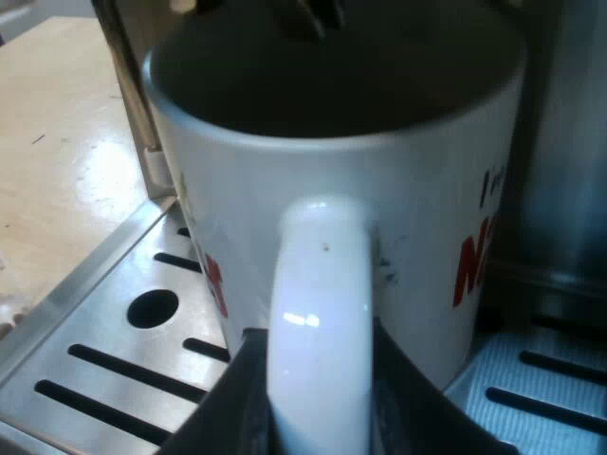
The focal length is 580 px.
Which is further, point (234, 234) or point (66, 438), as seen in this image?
point (66, 438)

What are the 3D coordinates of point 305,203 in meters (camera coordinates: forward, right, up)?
(0.113, -0.001, 0.007)

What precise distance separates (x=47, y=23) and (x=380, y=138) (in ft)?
2.036

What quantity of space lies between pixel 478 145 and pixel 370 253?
38mm

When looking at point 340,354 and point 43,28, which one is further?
point 43,28

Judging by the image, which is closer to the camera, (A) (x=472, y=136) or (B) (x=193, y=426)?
(B) (x=193, y=426)

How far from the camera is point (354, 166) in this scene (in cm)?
11.1

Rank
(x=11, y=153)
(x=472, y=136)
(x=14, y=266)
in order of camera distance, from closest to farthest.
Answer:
1. (x=472, y=136)
2. (x=14, y=266)
3. (x=11, y=153)

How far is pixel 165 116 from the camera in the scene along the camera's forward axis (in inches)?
5.09

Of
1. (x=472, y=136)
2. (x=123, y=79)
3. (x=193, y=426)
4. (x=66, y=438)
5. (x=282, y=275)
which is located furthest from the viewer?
(x=123, y=79)

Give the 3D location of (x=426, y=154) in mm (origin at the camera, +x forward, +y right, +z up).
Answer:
(115, 23, 17)

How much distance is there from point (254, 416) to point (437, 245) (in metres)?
0.068

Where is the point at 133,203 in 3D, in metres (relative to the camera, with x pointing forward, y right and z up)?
(0.356, -0.109, 0.021)

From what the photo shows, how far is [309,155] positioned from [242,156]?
1.5 cm

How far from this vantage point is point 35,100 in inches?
18.96

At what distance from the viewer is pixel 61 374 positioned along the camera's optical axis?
0.202m

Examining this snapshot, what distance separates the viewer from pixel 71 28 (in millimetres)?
596

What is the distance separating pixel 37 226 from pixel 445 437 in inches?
13.19

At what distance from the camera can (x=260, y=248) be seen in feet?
0.425

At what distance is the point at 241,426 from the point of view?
0.241ft

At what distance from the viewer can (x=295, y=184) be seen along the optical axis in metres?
0.115

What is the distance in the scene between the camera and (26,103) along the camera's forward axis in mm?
478

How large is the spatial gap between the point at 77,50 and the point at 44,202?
0.244 metres
